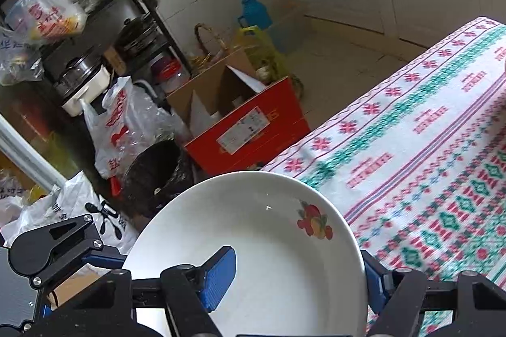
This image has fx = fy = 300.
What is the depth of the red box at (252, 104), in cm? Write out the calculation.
Real size ≈ 29.7 cm
Edges: (186, 149), (290, 80)
Apparent size = √((290 - 186)² + (149 - 80)²) = 125 px
Distance from the camera = focal length · real size / apparent size = 300 · 29.7 / 125 = 71.3 cm
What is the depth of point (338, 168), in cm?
22.3
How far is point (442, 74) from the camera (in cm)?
24.5
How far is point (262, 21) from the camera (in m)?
1.355
